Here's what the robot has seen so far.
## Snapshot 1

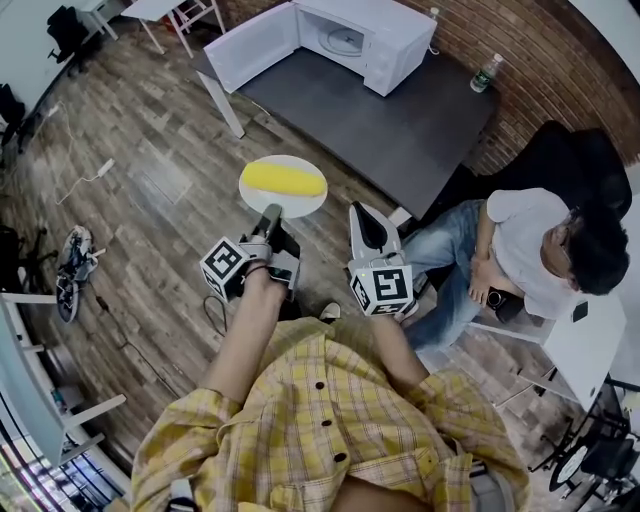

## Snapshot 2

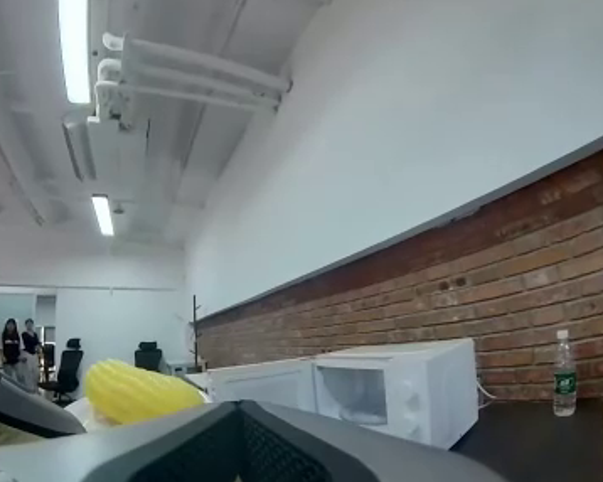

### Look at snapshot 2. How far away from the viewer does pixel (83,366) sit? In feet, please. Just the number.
9.9

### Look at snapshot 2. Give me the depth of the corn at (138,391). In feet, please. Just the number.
0.5

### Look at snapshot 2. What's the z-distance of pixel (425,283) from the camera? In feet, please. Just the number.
3.4

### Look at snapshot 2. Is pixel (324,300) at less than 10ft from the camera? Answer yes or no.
yes

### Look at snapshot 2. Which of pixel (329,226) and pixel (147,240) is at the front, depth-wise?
pixel (329,226)

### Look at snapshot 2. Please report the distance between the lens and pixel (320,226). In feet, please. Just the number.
4.7

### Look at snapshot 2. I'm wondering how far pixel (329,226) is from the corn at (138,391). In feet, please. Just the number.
4.1

